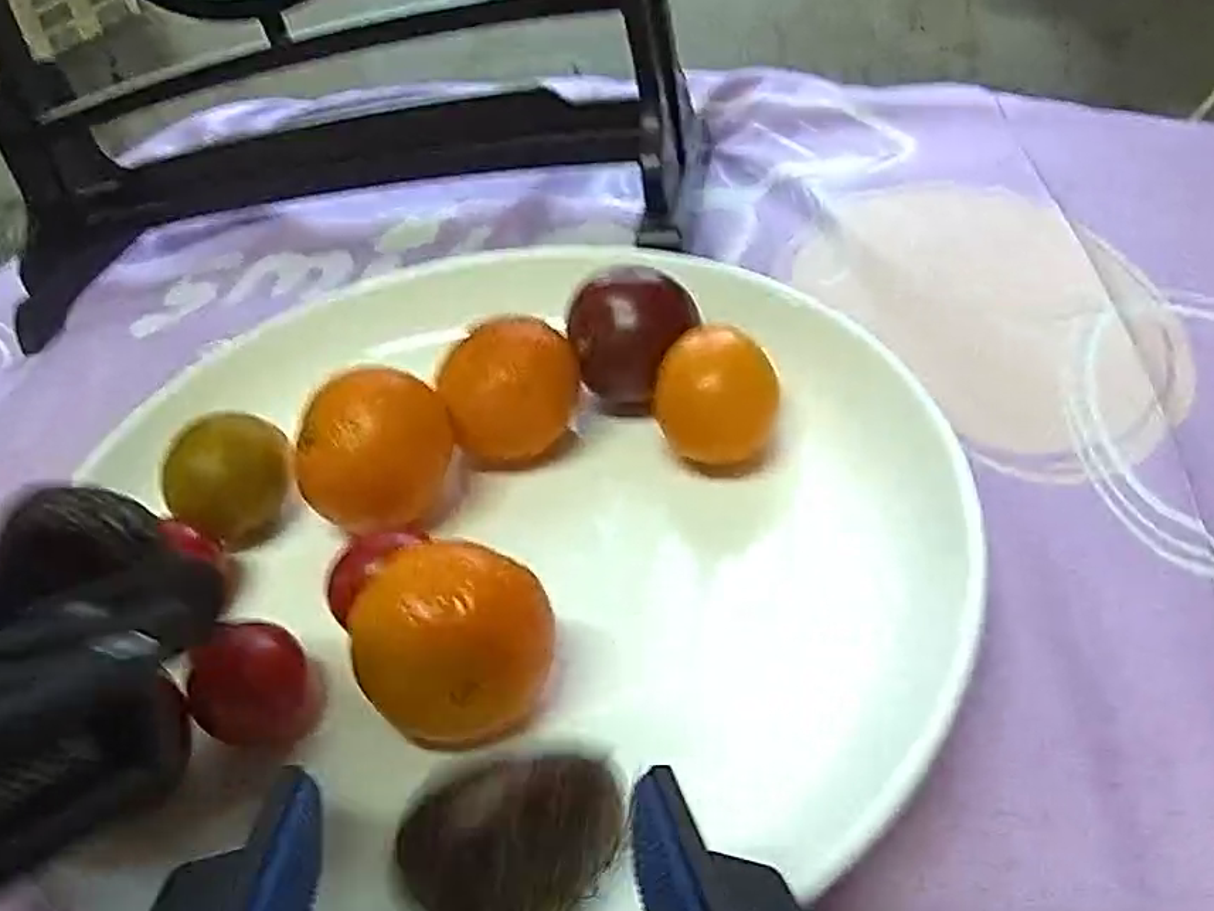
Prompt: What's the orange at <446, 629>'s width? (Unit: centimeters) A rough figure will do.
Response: 4 cm, roughly.

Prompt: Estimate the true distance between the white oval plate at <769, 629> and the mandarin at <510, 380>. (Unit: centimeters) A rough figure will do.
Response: That's roughly 10 cm.

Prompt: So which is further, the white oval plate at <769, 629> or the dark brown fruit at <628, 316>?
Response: The dark brown fruit is more distant.

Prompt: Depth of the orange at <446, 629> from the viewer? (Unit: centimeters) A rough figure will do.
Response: It's 17 cm away.

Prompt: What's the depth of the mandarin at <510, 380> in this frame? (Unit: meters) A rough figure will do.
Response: Roughly 0.24 m from the viewpoint.

